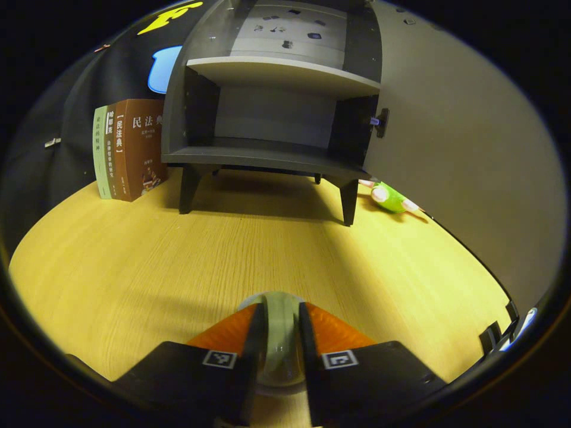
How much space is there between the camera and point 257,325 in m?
0.10

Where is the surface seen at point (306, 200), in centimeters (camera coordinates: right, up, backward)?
(5.3, 3.8, -46.9)

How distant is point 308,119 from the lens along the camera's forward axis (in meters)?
0.50

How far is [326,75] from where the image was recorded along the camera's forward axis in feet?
0.82

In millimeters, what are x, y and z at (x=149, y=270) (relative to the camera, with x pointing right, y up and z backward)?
(-187, -89, -202)

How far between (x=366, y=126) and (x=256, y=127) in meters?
0.32

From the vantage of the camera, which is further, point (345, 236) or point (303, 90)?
point (303, 90)

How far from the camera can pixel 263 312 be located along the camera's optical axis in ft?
0.40

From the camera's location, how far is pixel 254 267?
9.91 inches

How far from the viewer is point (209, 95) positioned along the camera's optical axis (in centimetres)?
36.6

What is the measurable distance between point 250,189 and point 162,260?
0.31 m

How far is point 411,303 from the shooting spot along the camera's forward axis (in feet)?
0.70

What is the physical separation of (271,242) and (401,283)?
23.3cm

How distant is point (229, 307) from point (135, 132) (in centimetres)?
44.6

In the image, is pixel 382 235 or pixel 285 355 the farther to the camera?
pixel 382 235

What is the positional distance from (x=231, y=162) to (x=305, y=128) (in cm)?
34.7

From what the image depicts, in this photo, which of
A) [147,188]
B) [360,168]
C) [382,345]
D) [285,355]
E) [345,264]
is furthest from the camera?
[147,188]

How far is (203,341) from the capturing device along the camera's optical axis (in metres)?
0.08

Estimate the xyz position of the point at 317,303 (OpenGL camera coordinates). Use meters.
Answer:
(0.041, -0.126, -0.210)

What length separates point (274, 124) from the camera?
50.4cm

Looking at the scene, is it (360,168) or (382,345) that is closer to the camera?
(382,345)

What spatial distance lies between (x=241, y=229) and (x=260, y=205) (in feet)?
0.34

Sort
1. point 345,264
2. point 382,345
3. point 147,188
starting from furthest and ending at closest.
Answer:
point 147,188 > point 345,264 > point 382,345
